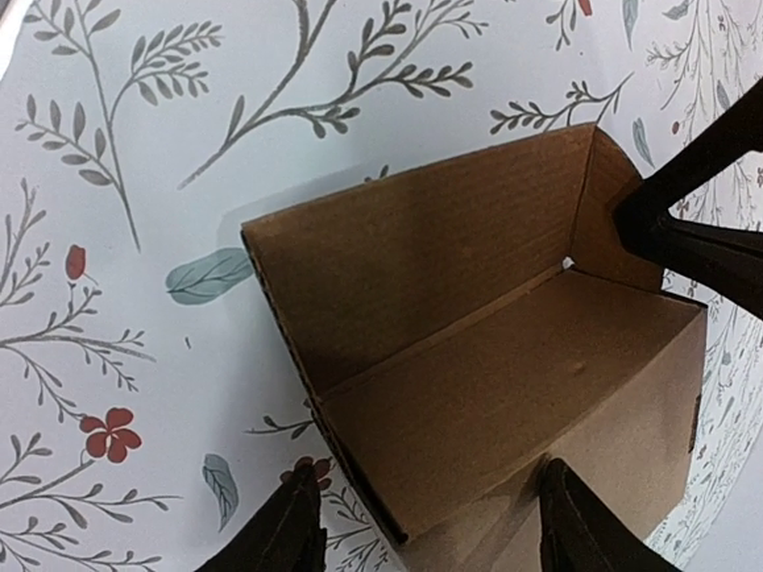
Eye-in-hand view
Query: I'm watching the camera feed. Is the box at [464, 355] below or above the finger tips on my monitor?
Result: Above
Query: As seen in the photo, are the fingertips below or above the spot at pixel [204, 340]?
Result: Below
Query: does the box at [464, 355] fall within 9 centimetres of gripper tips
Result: Yes
